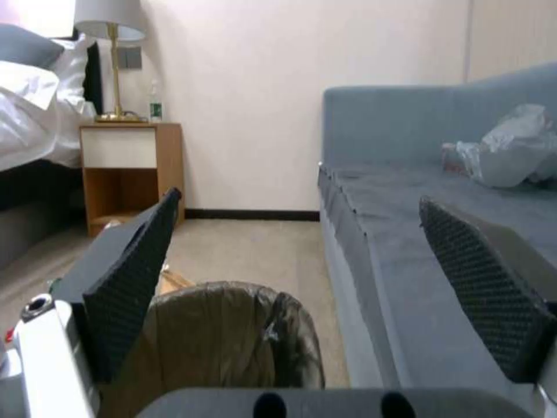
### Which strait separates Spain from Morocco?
The Strait of Gibraltar separates Spain from Morocco.

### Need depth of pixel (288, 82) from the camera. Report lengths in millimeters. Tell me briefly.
The depth of pixel (288, 82) is 1467 millimetres.

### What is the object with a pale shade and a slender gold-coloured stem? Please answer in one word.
Lamp

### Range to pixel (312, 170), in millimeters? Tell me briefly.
Measured from the camera, pixel (312, 170) is 1560 millimetres away.

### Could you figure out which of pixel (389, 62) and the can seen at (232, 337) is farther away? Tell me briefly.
Comparing the can seen at (232, 337) and pixel (389, 62), the more distant object is pixel (389, 62).

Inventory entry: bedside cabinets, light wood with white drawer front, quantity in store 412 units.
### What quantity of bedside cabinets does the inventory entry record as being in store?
The entry records 412 units in store.

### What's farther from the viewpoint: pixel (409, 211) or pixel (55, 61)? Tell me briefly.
When pixel (409, 211) and pixel (55, 61) are compared by camera distance, the farther is pixel (55, 61).

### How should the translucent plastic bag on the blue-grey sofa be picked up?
Pinch gently and lift slowly.

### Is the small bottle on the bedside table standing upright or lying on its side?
The small bottle is standing upright.

